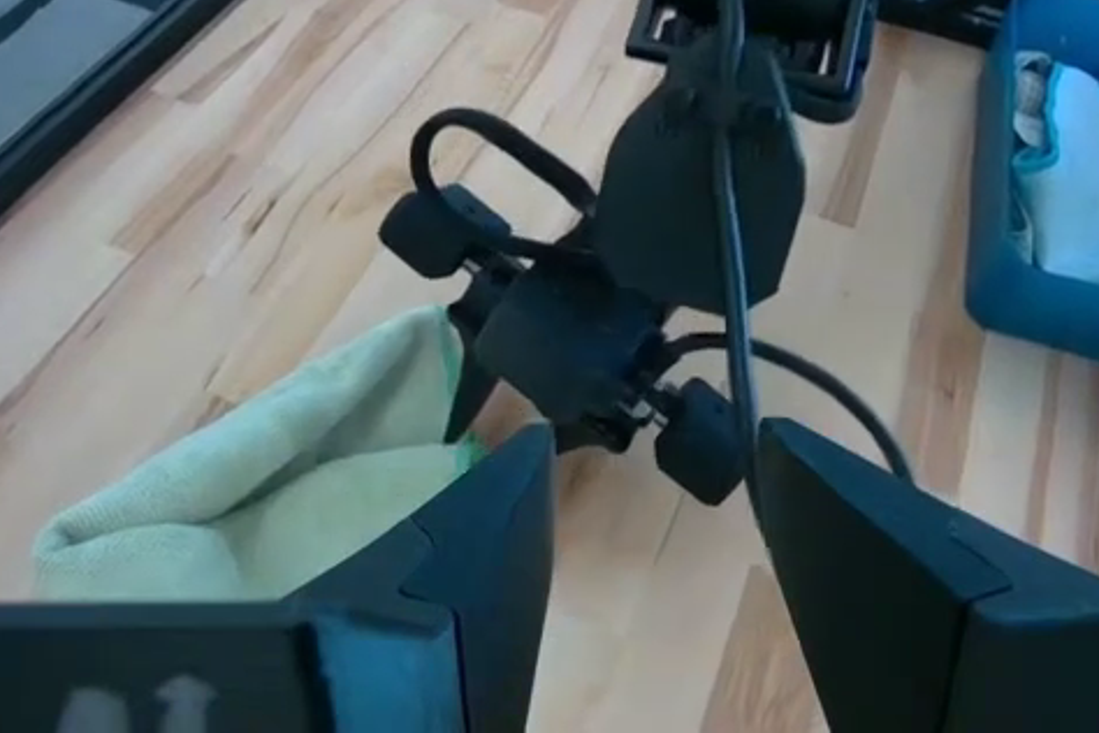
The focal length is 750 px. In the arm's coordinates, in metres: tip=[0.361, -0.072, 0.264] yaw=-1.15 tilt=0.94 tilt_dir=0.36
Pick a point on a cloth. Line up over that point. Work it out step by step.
Cloth: pixel (277, 490)
Where the gripper would land: (563, 701)
Offset right in the image ≈ -0.138 m
Offset up in the image ≈ 0.087 m
Image right, in the arm's axes = (cos(yaw), sin(yaw)) = (cos(-1.15), sin(-1.15)) = (0.408, -0.913)
Image up, in the arm's axes = (-sin(yaw), cos(yaw)) = (0.913, 0.408)
Move = offset right × image right + offset up × image up = -0.138 × (0.408, -0.913) + 0.087 × (0.913, 0.408) = (0.023, 0.161) m
Target = tip + move = (0.361, -0.072) + (0.023, 0.161) = (0.384, 0.089) m
Distance to move = √(0.023² + 0.161²) = 0.163 m
Lined up before the move (within 0.02 m)? 0.163 ≥ 0.02, so no
